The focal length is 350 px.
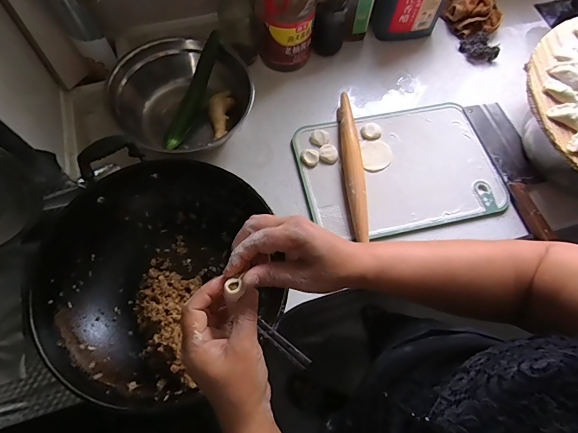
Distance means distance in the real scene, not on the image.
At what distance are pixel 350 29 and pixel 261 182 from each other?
423mm

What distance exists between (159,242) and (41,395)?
0.278 meters

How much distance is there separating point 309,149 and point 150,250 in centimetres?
34.6

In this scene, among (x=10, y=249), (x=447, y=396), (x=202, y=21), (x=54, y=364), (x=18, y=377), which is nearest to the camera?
(x=447, y=396)

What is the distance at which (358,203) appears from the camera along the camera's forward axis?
0.622m

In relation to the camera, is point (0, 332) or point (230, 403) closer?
point (230, 403)

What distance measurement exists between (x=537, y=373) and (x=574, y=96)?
0.589m

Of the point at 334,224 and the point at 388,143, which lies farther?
the point at 388,143

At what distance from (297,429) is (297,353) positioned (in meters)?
0.984

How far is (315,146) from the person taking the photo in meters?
0.694

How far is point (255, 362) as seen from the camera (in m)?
0.300

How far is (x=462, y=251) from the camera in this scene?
357mm

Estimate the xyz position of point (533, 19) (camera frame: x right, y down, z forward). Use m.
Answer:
(0.638, -0.516, 0.920)

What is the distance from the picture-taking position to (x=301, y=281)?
315mm

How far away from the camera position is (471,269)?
1.136 ft

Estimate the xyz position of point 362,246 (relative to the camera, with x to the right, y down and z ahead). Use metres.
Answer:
(0.074, 0.030, 0.350)

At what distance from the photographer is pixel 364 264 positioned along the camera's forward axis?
0.330 m

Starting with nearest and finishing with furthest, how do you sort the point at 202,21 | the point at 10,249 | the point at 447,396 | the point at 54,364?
the point at 447,396, the point at 54,364, the point at 10,249, the point at 202,21

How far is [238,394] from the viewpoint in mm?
289

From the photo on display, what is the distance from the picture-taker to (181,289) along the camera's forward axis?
0.560 meters

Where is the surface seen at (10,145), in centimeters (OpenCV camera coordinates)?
(-38.0, -9.7, 48.1)

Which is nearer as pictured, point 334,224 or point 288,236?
point 288,236

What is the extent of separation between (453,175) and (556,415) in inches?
21.37
